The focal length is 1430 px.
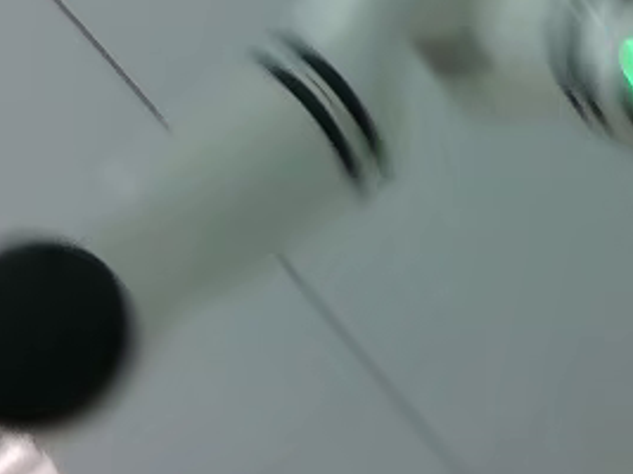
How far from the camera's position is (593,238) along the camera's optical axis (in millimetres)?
1412

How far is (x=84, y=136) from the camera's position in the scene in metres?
1.452

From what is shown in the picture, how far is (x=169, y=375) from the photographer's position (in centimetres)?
151.1

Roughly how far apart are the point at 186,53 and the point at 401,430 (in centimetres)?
44.4

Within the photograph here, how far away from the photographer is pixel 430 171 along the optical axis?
1416 mm

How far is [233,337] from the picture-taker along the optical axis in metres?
1.491

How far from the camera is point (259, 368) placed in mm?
1496

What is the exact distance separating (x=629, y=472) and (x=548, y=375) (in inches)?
5.35

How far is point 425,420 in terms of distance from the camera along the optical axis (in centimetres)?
148.8

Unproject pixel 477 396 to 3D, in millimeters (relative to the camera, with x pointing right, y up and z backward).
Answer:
(166, -166, -1472)

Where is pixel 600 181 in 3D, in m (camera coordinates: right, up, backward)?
(0.280, 0.055, -1.395)

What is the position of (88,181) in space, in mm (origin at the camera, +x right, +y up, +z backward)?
(-225, 56, -1465)

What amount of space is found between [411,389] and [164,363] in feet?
0.838

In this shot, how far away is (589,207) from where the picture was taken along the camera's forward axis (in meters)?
1.403

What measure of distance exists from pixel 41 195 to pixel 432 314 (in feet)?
1.341

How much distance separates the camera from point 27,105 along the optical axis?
1.451 m
